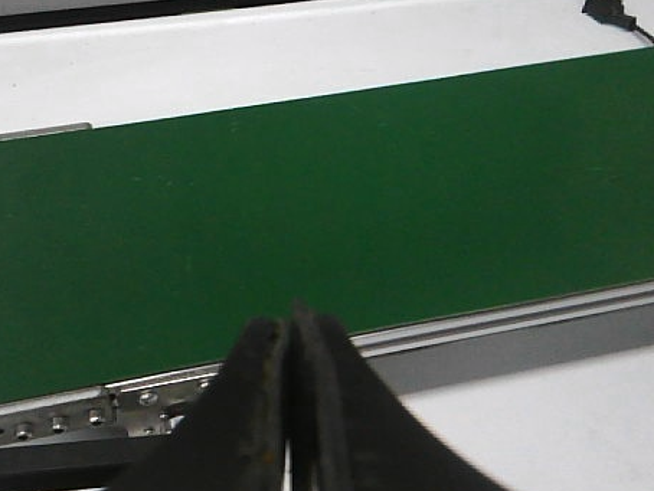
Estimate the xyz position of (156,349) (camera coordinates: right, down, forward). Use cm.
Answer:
(-7.2, 4.4, 29.9)

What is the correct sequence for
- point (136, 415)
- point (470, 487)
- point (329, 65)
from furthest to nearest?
1. point (329, 65)
2. point (136, 415)
3. point (470, 487)

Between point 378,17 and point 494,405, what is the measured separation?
315 mm

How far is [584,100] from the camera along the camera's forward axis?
39.9cm

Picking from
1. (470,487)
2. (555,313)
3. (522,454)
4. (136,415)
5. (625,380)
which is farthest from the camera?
(625,380)

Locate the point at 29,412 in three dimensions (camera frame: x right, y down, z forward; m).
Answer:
(-0.118, 0.066, 0.281)

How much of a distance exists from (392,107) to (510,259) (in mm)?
111

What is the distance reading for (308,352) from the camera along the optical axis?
108 millimetres

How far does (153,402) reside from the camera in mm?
298

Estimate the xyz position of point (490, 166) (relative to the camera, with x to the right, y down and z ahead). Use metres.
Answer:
(0.084, -0.041, 0.368)

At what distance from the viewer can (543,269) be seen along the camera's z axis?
0.33m

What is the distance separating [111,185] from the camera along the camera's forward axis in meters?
0.35

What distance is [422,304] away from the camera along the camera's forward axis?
0.32 m

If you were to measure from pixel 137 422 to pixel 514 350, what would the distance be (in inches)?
7.09

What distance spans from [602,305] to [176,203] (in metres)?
0.21

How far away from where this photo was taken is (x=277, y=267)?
32.7 centimetres

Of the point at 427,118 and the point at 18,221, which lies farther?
the point at 427,118

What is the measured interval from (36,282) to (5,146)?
0.297 feet

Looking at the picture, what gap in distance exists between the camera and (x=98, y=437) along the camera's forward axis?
0.986 ft

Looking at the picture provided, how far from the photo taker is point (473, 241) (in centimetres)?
34.0

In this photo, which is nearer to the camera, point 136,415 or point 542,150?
point 136,415

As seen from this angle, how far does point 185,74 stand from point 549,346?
0.30 meters
